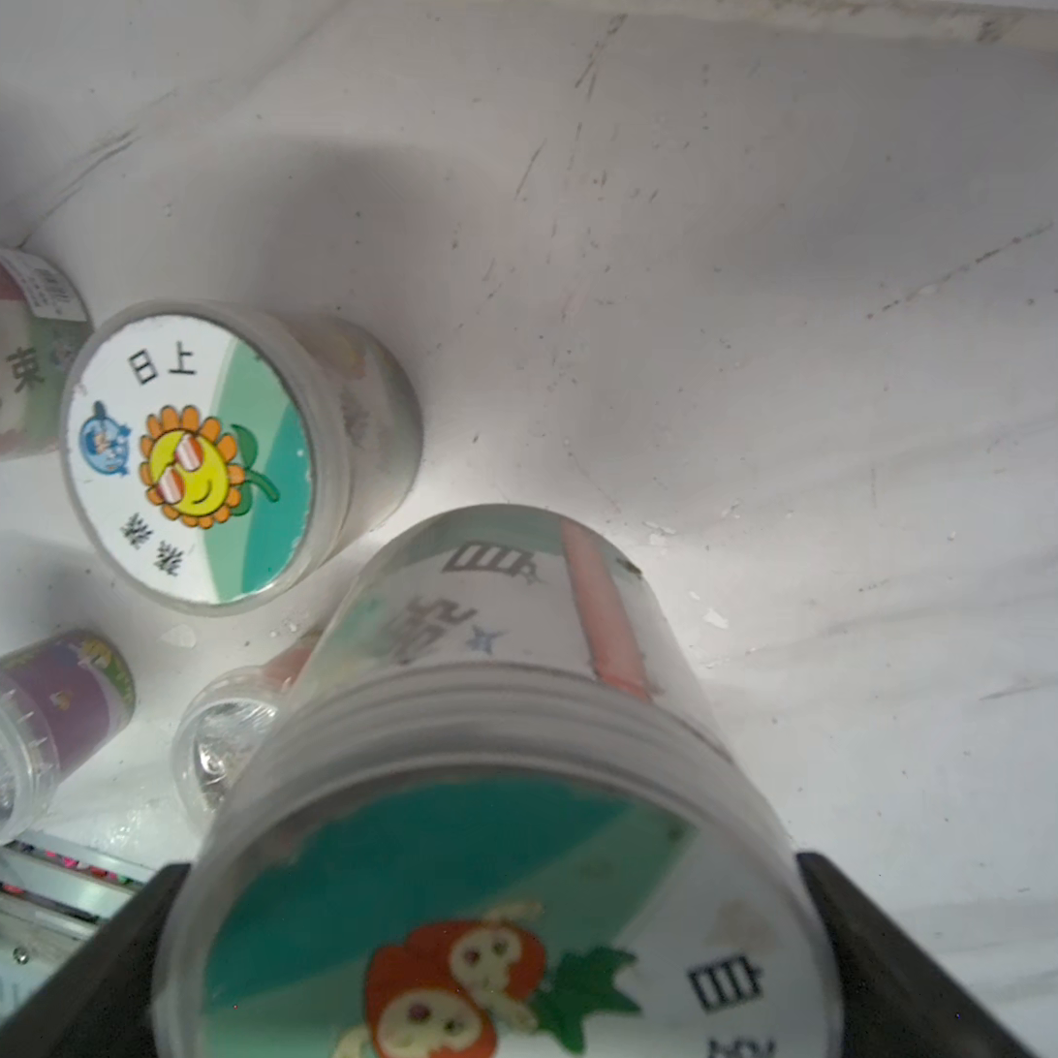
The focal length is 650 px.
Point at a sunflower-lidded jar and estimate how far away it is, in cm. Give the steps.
Pixel: (241, 421)
Edge pixels: (226, 612), (252, 309)
Size in pixels = √((252 − 226)² + (612 − 309)²) = 304 px
True size ≈ 7.9 cm
Depth = focal length × true size / size in pixels = 650 × 7.9 / 304 = 16.9 cm
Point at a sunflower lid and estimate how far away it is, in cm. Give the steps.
Pixel: (190, 474)
Edge pixels: (188, 309), (188, 606)
Size in pixels = 606 − 309 = 297 px
True size ≈ 7.7 cm
Depth = focal length × true size / size in pixels = 650 × 7.7 / 297 = 16.9 cm
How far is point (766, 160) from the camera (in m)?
0.209
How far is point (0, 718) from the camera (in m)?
0.246
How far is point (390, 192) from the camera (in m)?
0.236
